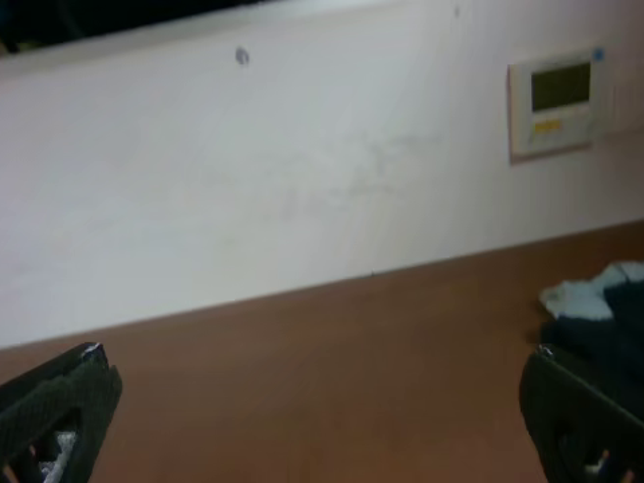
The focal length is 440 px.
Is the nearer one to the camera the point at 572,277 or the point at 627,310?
the point at 627,310

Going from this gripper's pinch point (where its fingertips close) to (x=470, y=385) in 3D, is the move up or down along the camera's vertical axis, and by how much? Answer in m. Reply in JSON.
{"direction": "down", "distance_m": 0.103}

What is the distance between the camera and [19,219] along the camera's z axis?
592 mm

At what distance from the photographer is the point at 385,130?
23.53 inches

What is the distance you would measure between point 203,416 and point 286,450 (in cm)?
10.7

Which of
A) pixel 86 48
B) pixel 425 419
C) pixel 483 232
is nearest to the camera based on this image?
pixel 425 419

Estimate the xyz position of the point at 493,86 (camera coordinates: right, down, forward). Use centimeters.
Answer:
(23.2, -21.1, 59.1)

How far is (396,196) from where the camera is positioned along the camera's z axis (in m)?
0.63

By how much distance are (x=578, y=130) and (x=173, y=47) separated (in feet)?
1.85

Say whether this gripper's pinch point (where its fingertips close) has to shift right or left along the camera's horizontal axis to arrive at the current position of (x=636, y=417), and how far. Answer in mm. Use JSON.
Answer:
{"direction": "right", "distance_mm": 49}

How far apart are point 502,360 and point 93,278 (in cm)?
55.5

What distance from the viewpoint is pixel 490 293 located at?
558 mm

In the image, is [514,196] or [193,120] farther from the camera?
[514,196]

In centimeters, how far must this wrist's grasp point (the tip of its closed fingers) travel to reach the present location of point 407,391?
35.4

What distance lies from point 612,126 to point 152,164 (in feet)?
2.13

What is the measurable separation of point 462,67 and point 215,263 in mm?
438

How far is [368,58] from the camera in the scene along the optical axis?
22.24 inches

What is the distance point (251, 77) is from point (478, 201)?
36.7cm

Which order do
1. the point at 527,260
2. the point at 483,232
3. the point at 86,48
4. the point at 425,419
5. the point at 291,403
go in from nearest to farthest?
the point at 425,419 → the point at 291,403 → the point at 86,48 → the point at 527,260 → the point at 483,232

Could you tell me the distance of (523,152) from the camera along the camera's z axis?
2.054 ft

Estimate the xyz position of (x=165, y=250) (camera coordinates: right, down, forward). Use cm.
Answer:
(-22.6, 1.3, 62.7)

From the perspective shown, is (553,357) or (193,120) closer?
(553,357)

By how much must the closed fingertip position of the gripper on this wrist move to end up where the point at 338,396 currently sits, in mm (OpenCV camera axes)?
(18, 119, 337)

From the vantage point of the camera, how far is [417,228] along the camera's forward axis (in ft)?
2.14

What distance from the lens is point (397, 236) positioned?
0.65 meters

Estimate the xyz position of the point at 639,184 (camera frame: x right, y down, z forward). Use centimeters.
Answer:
(48.2, -8.7, 66.2)

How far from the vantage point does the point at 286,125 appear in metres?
0.58
